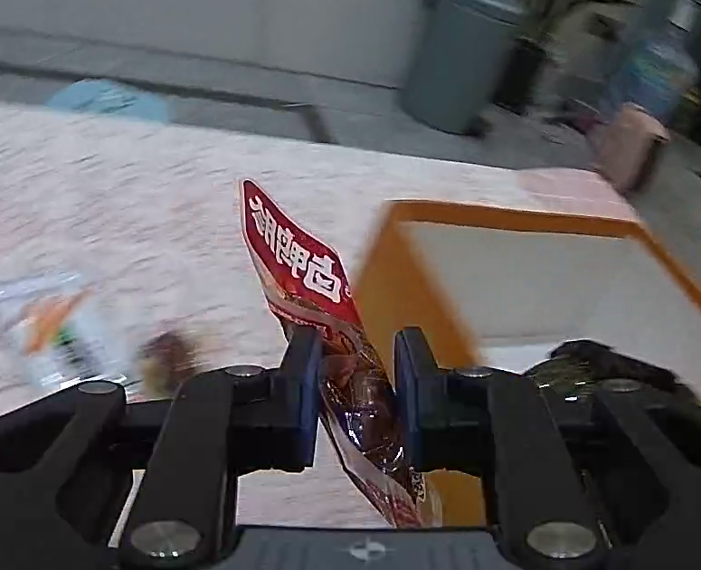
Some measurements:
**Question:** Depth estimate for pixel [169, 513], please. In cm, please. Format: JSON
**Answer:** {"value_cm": 6.9}

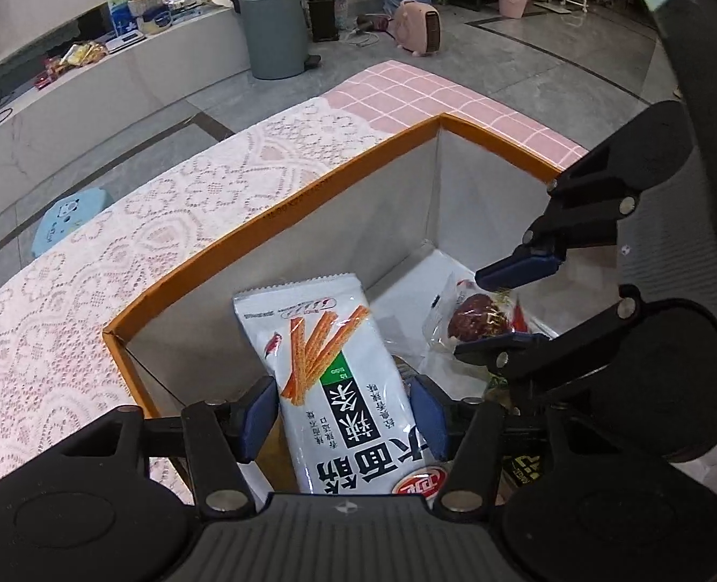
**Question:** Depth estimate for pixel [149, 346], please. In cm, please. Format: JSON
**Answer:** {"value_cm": 15.4}

